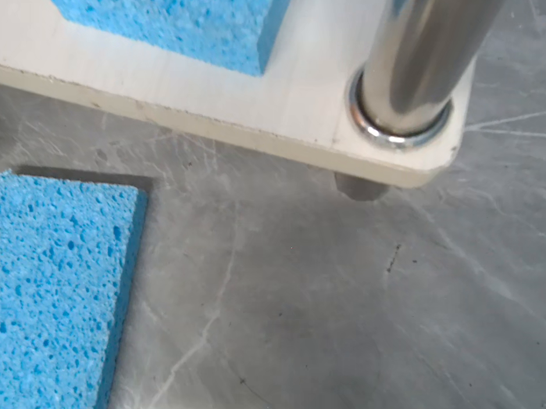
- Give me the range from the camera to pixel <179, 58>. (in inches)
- The camera is 5.2 inches from pixel <179, 58>.
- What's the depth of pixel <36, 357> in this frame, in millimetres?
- Depth: 162 millimetres.
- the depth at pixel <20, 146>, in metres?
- Roughly 0.200 metres from the viewpoint.
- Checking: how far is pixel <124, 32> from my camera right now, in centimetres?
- That's 13.1 centimetres.
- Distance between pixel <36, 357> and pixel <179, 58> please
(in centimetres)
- They're about 13.2 centimetres apart.
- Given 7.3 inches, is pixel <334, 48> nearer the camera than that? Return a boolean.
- True
